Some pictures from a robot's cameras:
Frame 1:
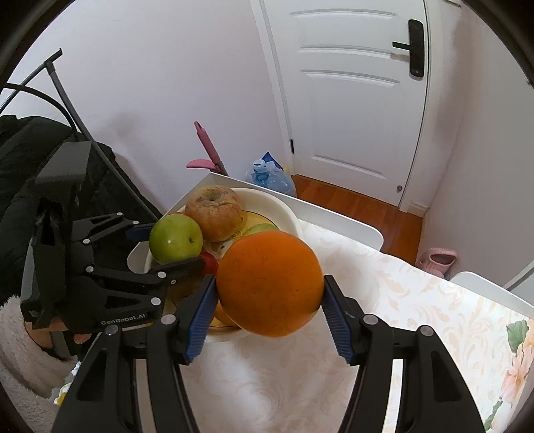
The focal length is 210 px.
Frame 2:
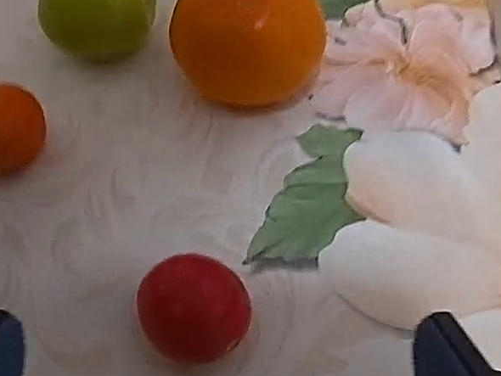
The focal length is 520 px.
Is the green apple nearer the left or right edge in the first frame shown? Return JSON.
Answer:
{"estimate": "left"}
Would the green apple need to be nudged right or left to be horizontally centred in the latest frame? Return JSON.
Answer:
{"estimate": "right"}
